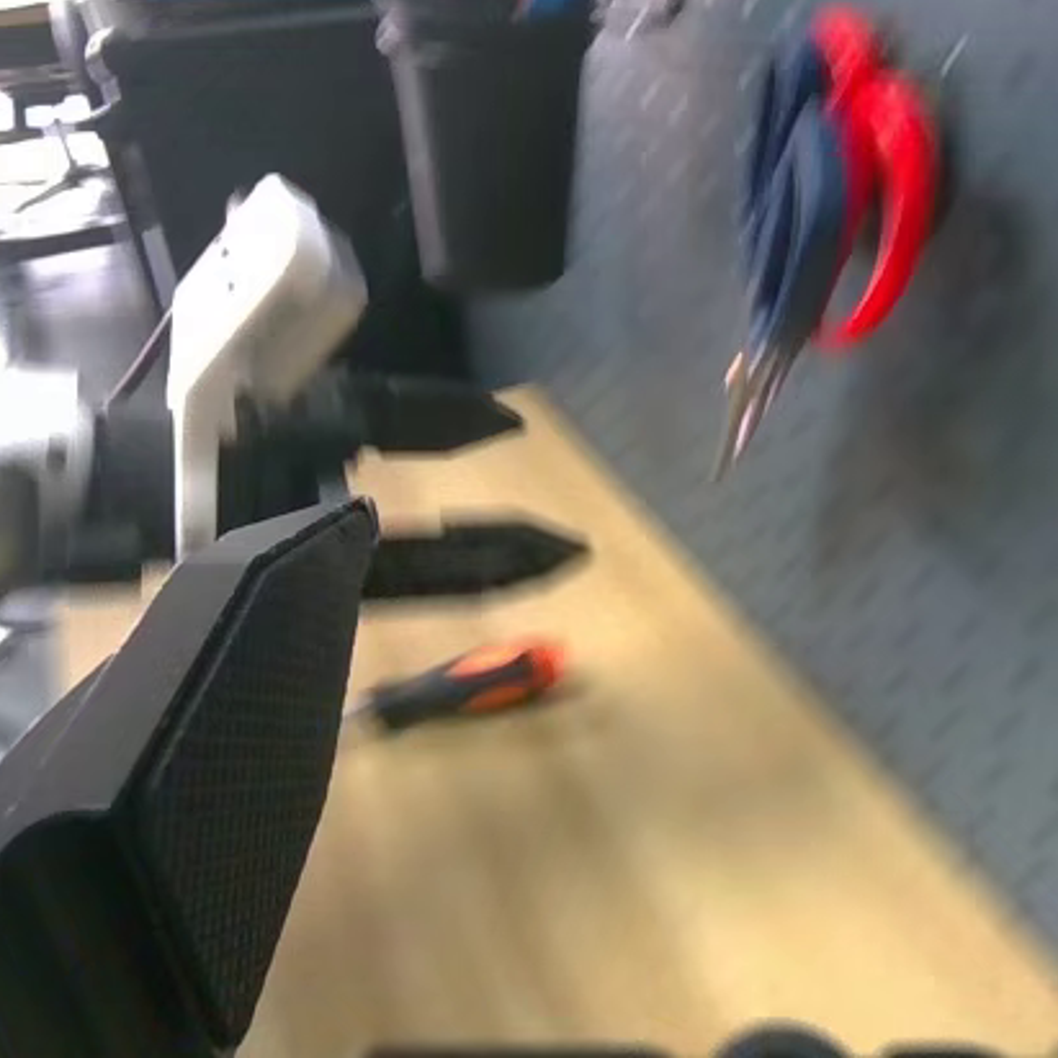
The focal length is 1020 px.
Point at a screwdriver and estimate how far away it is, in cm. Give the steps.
Pixel: (505, 673)
Edge pixels: (356, 712), (561, 661)
Apparent size = √((561 − 356)² + (712 − 661)²) = 211 px
Physical size ≈ 9.0 cm
Depth = focal length × physical size ÷ apparent size = 1020 × 9.0 ÷ 211 = 43.5 cm
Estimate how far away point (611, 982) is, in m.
0.338
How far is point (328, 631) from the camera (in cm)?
9.3
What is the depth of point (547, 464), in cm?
59.9
